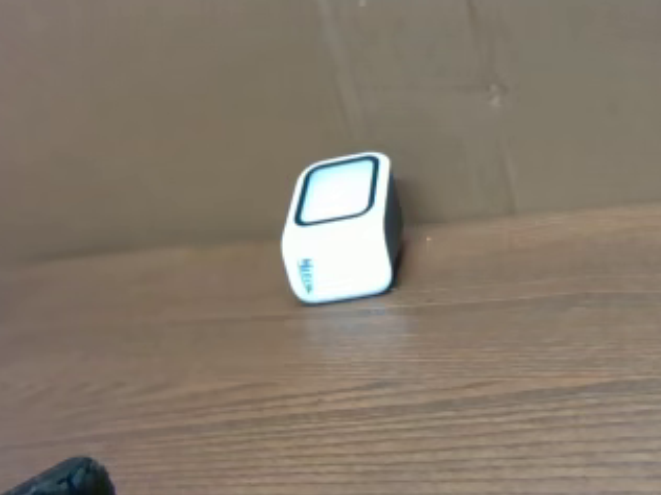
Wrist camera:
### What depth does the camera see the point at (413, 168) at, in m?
around 0.663 metres

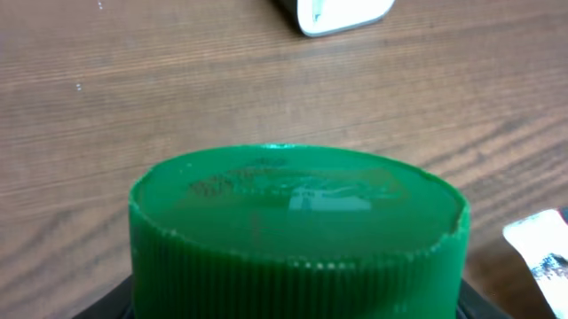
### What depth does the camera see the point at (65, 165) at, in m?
around 0.148 metres

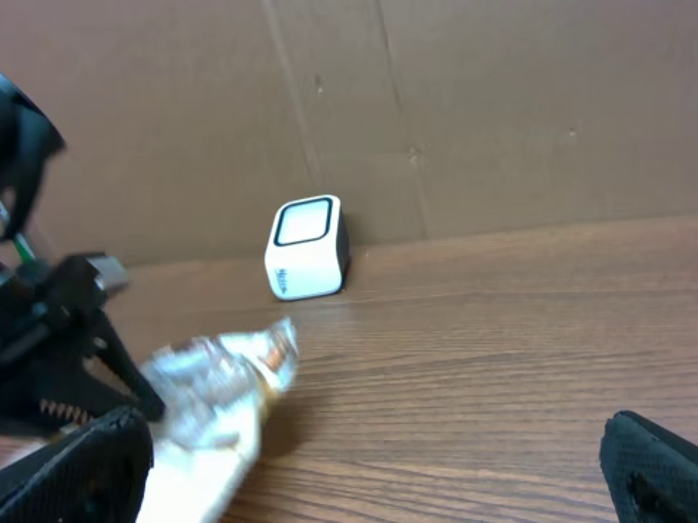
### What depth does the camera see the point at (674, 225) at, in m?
around 0.500 metres

